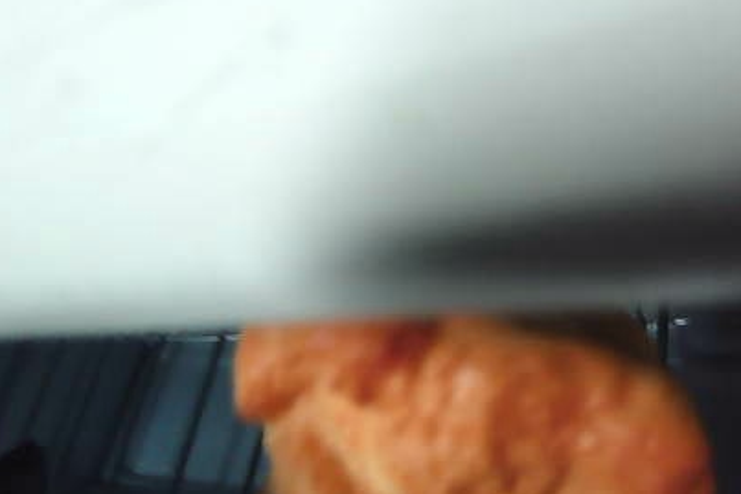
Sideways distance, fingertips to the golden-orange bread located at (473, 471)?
1.5 cm to the right
